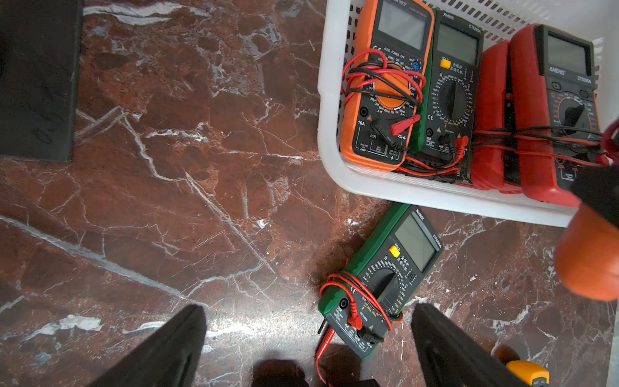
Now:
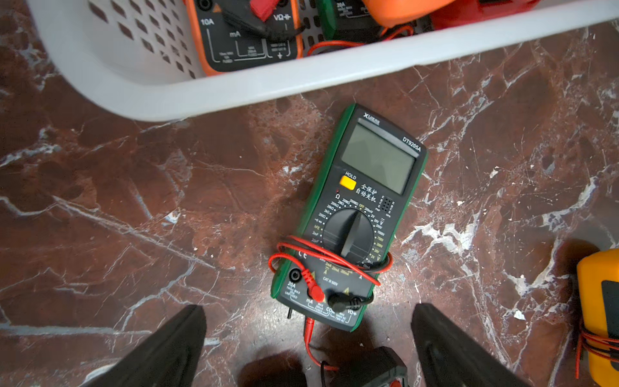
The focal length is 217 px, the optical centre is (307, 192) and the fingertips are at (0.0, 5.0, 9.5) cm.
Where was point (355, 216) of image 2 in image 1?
[392, 276]
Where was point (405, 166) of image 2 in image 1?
[429, 254]
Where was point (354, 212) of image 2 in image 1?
[392, 273]
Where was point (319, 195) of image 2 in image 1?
[374, 252]
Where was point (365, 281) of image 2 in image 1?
[383, 325]
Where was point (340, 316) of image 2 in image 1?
[361, 345]
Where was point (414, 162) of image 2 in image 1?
[434, 253]
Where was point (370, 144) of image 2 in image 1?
[413, 231]
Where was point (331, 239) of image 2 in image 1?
[372, 286]
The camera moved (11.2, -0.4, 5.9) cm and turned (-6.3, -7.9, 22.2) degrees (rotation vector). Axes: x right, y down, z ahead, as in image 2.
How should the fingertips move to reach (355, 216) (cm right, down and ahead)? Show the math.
Same point in image 1: (392, 276)
Lens distortion: small
With the camera's turn undone = (392, 276) rotated by (6.3, 7.9, -22.2) degrees = (448, 210)
Shift in x = 448 - 355 = 93 px
Pixels from centre = 448 - 307 = 141 px
Depth = (focal length * move right - pixels from centre * move ahead) / shift = (217 * 11.2 - 141 * 5.9) / 93 = (2430.4 - 831.9) / 93 = 1598.5 / 93 = 17.2 cm
Right of the camera = (x - centre x) * depth / focal length = (355 - 307) * 17.2 / 217 = 3.8 cm
Down from the camera = (y - centre y) * depth / focal length = (216 - 192) * 17.2 / 217 = 1.9 cm
From the fingertips = (right, down, depth) - fingertips = (3.8, 1.9, 17.2) - (0.0, 5.0, 9.5) = (3.8, -3.1, 7.7) cm
Between the fingers? no
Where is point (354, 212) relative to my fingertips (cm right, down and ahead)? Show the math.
Same point in image 1: (392, 273)
Lens distortion: small
With the camera's turn undone = (392, 273) rotated by (6.3, 7.9, -22.2) degrees = (447, 207)
Shift in x = 447 - 354 = 93 px
Pixels from centre = 447 - 307 = 140 px
Depth = (focal length * move right - pixels from centre * move ahead) / shift = (217 * 11.2 - 140 * 5.9) / 93 = (2430.4 - 826) / 93 = 1604.4 / 93 = 17.3 cm
Right of the camera = (x - centre x) * depth / focal length = (354 - 307) * 17.3 / 217 = 3.7 cm
Down from the camera = (y - centre y) * depth / focal length = (212 - 192) * 17.3 / 217 = 1.6 cm
From the fingertips = (right, down, depth) - fingertips = (3.7, 1.6, 17.3) - (0.0, 5.0, 9.5) = (3.7, -3.4, 7.8) cm
Between the fingers? no
